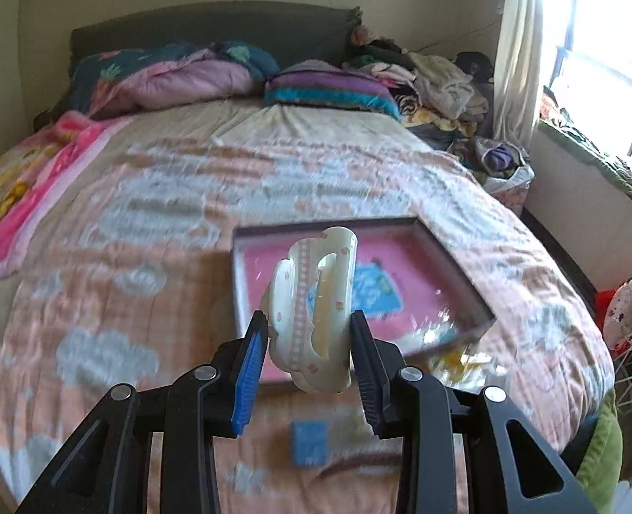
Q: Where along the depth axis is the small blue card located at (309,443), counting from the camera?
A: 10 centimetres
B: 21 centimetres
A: B: 21 centimetres
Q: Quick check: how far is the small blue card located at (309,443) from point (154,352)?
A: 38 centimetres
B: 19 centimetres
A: B: 19 centimetres
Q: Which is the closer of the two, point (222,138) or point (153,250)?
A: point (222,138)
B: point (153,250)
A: B: point (153,250)
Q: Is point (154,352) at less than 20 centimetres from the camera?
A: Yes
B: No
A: B: No
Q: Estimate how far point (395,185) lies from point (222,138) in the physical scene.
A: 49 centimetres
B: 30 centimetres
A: A: 49 centimetres
